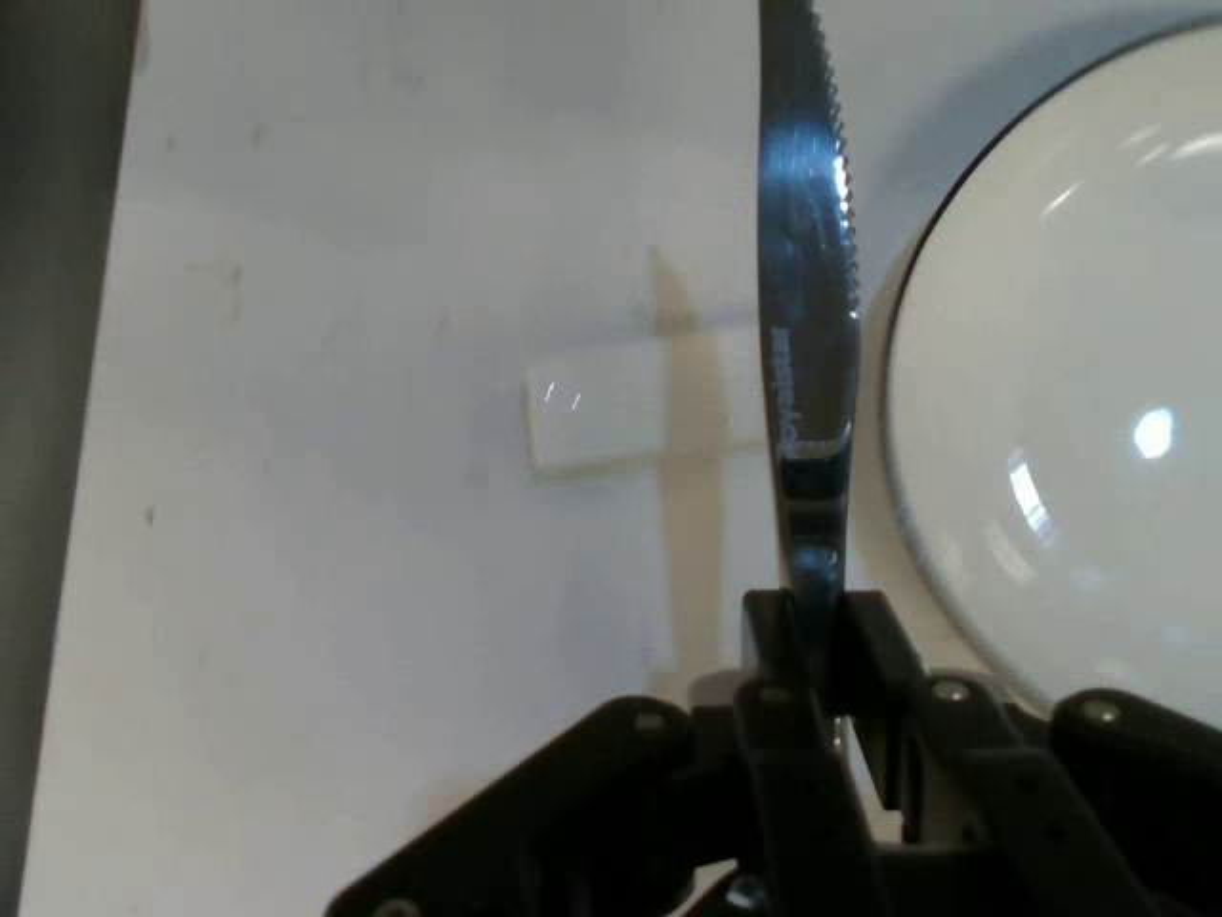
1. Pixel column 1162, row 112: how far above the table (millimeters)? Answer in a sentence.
Its height is 21 millimetres.
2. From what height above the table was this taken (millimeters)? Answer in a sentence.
It's 327 millimetres up.
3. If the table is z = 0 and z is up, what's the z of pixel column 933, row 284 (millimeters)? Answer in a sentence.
It's 31 millimetres up.
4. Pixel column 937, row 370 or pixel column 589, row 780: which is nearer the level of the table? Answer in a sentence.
It's pixel column 937, row 370.
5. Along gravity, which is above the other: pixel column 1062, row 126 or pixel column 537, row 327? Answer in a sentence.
It's pixel column 1062, row 126.
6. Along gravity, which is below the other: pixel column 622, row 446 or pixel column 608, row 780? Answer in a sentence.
Pixel column 622, row 446 is lower.
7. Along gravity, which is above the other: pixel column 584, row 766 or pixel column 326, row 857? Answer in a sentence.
Pixel column 584, row 766 is higher.
